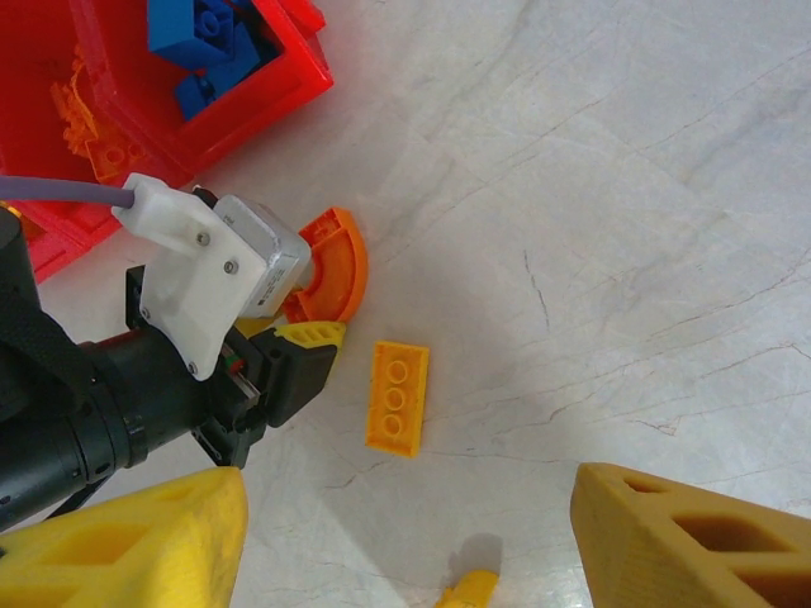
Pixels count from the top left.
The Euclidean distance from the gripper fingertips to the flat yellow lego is eight inches.
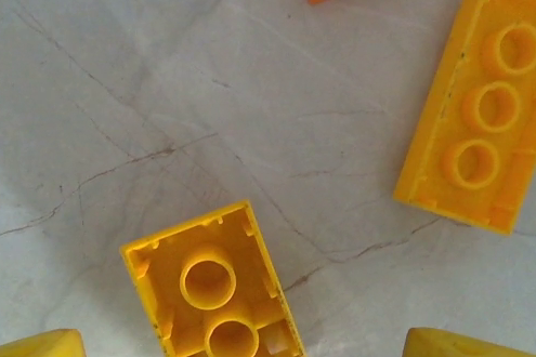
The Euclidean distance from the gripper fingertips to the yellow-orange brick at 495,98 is four inches.
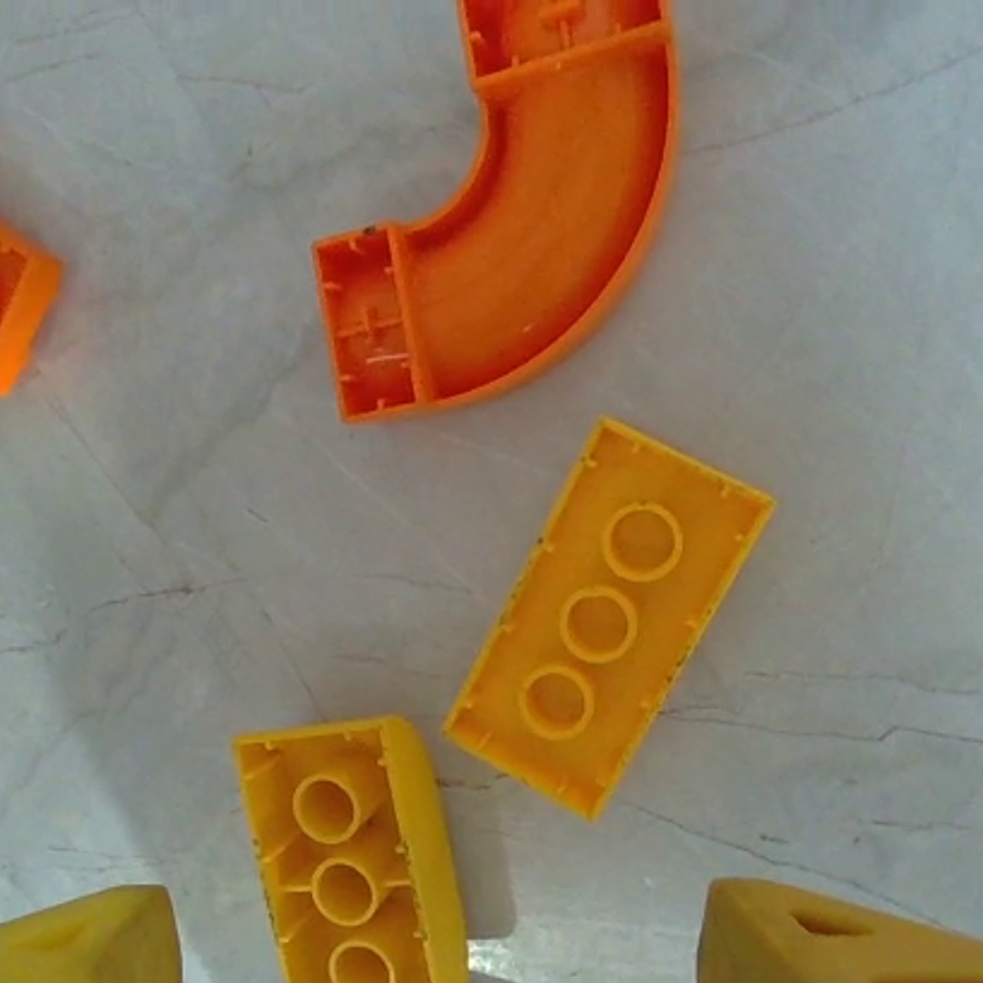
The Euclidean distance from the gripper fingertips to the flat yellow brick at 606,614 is three inches.
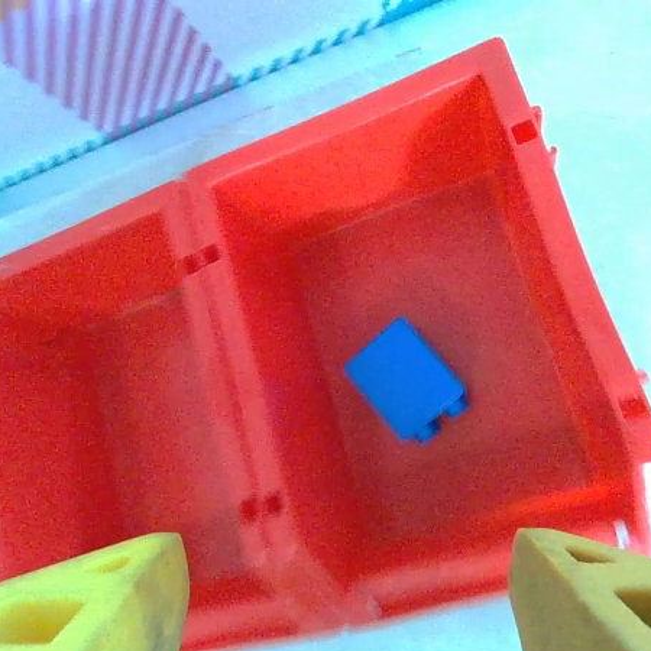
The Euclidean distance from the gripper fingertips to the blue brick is five inches.
